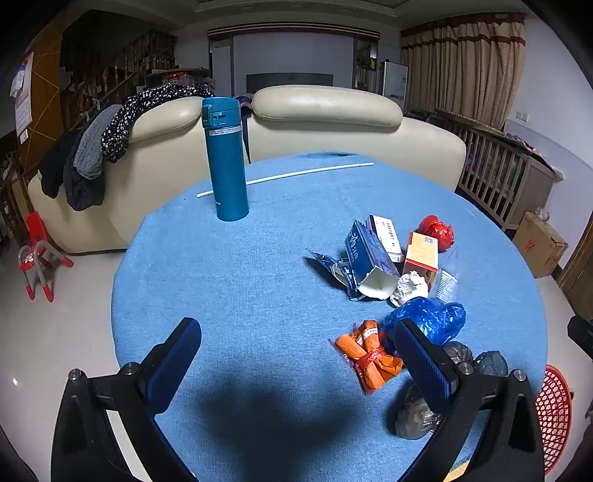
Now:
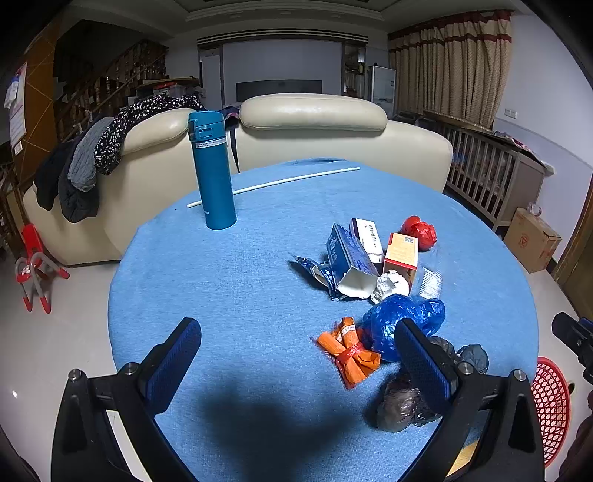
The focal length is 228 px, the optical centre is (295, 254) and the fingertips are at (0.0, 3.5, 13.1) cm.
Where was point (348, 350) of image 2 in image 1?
[369, 354]
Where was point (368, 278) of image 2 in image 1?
[389, 278]
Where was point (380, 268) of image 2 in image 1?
[400, 269]
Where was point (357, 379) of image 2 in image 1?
[377, 385]
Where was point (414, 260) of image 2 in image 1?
[434, 262]
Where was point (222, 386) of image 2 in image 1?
[231, 388]
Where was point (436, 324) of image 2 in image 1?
[456, 328]
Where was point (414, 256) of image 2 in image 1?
[435, 258]
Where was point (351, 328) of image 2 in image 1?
[373, 331]
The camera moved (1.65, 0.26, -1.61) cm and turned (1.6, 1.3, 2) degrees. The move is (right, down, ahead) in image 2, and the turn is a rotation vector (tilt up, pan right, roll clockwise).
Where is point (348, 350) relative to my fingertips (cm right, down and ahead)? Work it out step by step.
In image 1: (369, 354)
Lens distortion: too large to triangulate
Depth by eye ≈ 20.8 cm
Right of the camera ≈ 5.3 cm
Down from the camera ≈ 9.6 cm
Offset = (right, down, depth) − fingertips = (5.3, 9.6, 20.8) − (0.0, 3.5, 13.1) = (5.3, 6.1, 7.7) cm
Would closing now pinch that exact spot? no
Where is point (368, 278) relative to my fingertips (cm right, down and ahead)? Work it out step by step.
In image 1: (389, 278)
Lens distortion: too large to triangulate
Depth by eye ≈ 25.5 cm
Right of the camera ≈ 8.5 cm
Down from the camera ≈ 2.8 cm
Offset = (right, down, depth) − fingertips = (8.5, 2.8, 25.5) − (0.0, 3.5, 13.1) = (8.5, -0.7, 12.4) cm
Would closing now pinch that exact spot? no
